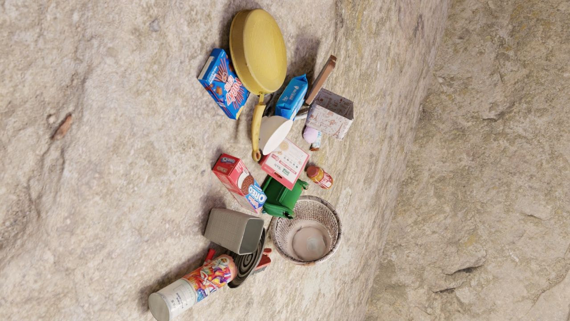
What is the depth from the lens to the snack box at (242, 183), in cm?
104.9
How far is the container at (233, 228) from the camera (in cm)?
100.9
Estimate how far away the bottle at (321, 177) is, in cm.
149.7
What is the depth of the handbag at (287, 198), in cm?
120.5
